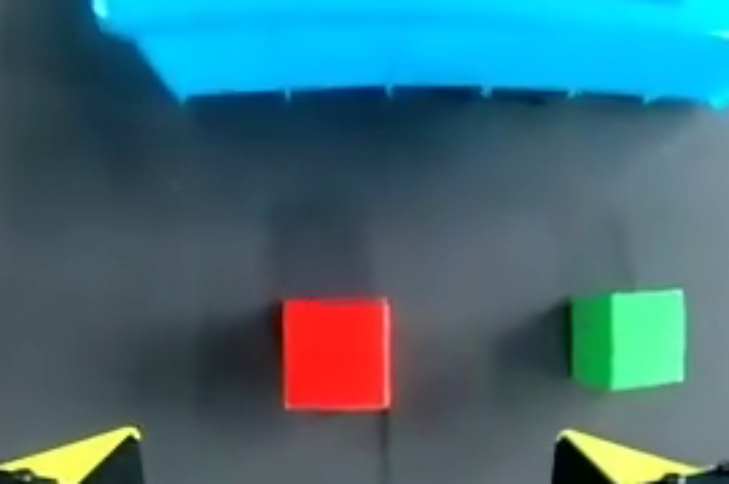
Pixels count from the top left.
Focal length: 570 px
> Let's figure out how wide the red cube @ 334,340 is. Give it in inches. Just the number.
1.1
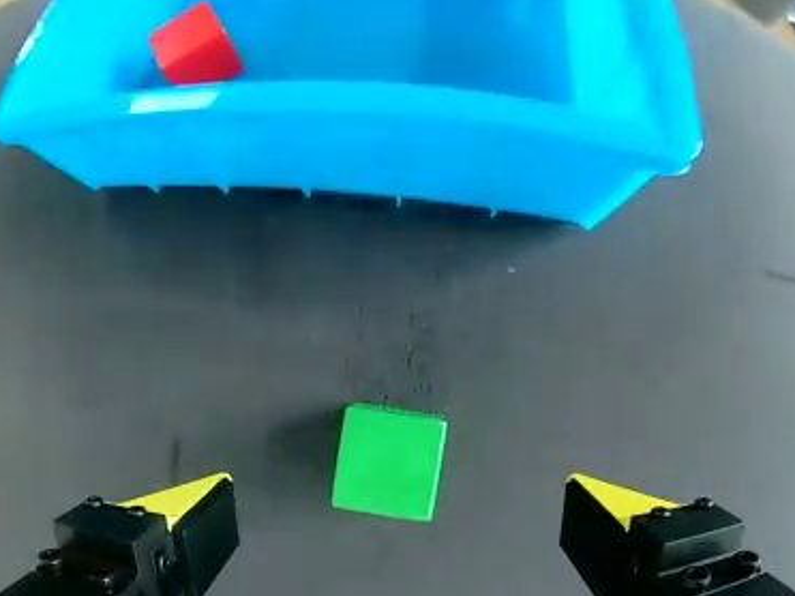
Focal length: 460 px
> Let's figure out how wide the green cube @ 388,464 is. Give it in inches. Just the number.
1.1
